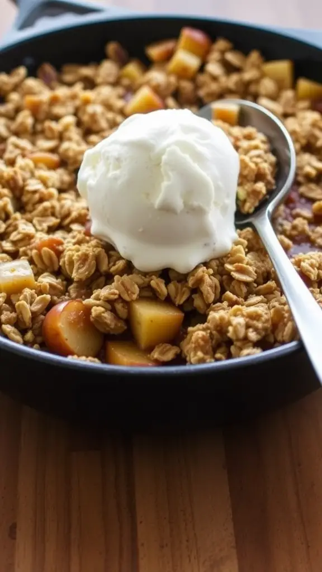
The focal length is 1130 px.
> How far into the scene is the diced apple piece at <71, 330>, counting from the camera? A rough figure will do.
403 mm
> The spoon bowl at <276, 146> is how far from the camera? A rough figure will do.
473 mm
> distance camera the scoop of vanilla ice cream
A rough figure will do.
405 mm
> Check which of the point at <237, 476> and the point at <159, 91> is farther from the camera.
the point at <159, 91>
